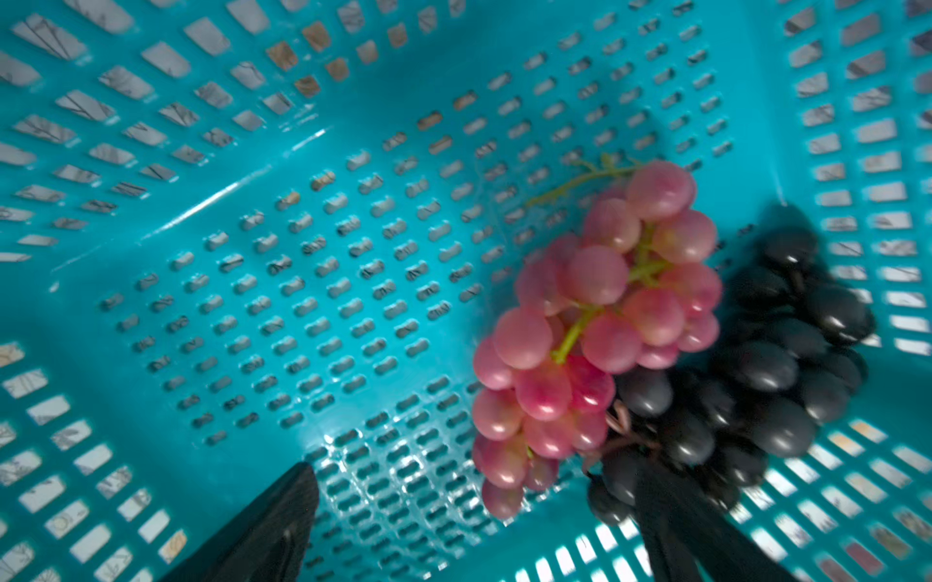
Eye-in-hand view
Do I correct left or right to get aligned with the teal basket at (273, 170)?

left

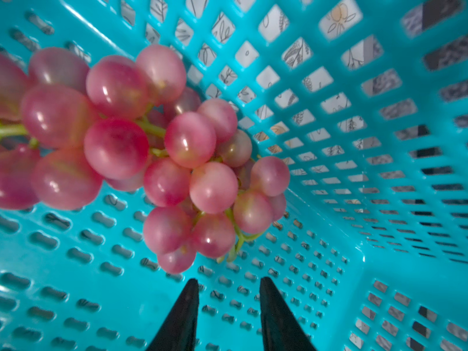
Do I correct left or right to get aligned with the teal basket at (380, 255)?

right

